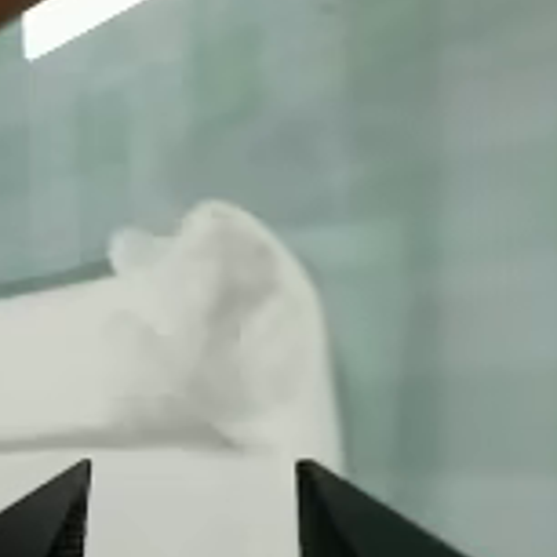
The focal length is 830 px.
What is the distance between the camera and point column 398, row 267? It's 30.8 cm away.
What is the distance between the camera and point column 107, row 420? It's 39.4 cm away.
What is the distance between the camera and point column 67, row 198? It's 41.8 cm away.
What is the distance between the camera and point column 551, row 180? It's 27.5 cm away.
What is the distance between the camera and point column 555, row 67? It's 27.4 cm away.
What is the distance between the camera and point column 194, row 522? It's 37.0 cm away.
